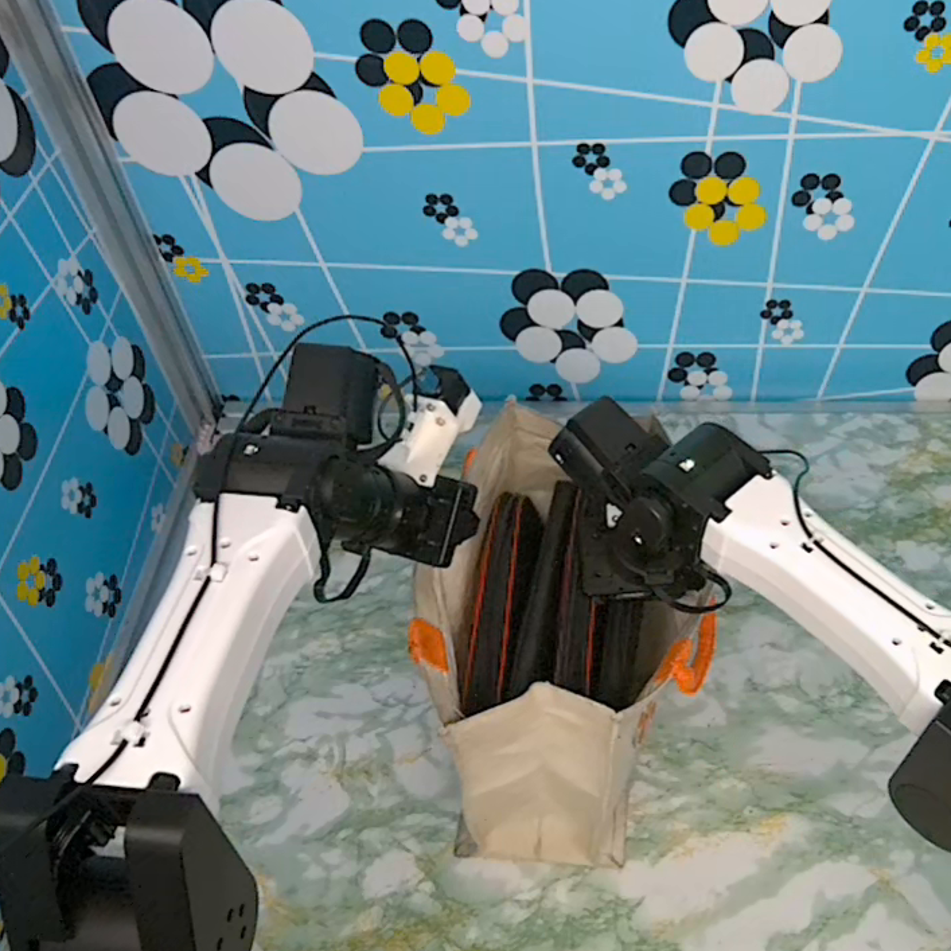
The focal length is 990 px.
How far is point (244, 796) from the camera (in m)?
0.920
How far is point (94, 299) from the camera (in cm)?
103.4
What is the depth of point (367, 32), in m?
0.911
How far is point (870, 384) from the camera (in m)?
1.239
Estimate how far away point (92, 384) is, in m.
1.019
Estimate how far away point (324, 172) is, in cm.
103.1
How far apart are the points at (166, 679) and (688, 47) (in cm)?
73.5
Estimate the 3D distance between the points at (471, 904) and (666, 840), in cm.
18.0
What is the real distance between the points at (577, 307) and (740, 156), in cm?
26.1
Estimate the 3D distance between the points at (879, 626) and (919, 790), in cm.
10.4
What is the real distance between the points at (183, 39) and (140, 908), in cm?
79.0
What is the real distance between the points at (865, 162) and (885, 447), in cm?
34.3
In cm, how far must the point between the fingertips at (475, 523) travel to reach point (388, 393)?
18.3
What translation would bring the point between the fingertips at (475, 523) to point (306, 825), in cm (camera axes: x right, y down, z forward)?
-16.4, 27.6, 6.5
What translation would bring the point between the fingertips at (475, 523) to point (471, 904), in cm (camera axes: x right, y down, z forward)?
-0.6, 32.9, 1.8
